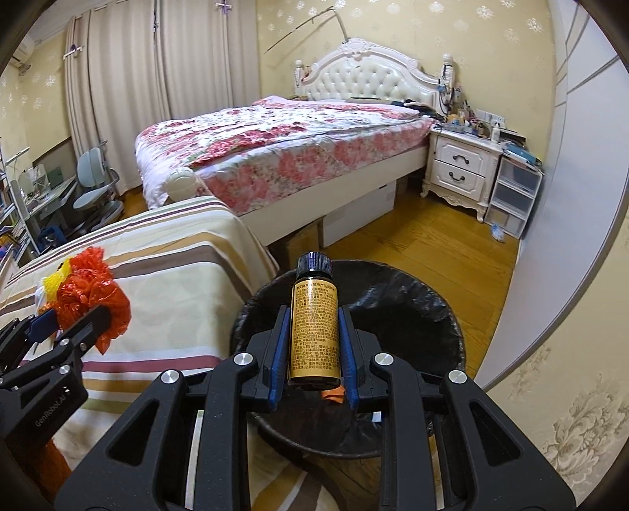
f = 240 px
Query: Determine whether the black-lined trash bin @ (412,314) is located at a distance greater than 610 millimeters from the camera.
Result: No.
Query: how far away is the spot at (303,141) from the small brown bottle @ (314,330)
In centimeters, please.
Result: ~86 centimeters.
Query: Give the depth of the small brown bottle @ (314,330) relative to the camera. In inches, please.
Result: ~4 inches.
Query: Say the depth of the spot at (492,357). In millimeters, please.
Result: ~606 millimeters.
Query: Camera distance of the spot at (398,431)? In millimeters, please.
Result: ~47 millimeters.
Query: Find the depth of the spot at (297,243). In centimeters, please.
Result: ~109 centimeters.
